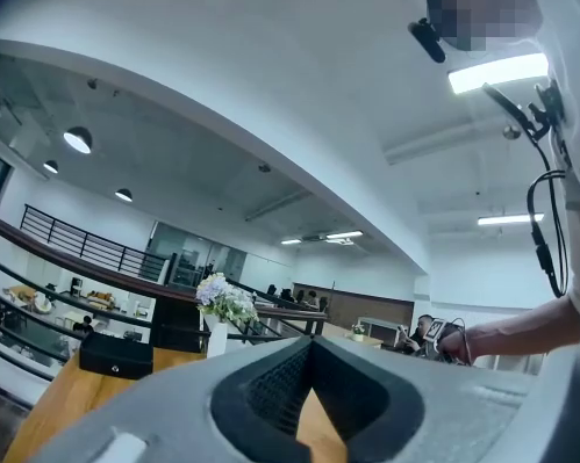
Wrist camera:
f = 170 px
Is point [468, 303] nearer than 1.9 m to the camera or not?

No.

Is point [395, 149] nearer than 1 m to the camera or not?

No.

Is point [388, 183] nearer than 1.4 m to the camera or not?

No.

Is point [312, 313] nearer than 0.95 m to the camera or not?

No.

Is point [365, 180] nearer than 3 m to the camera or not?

Yes.

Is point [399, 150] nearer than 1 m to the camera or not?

No.

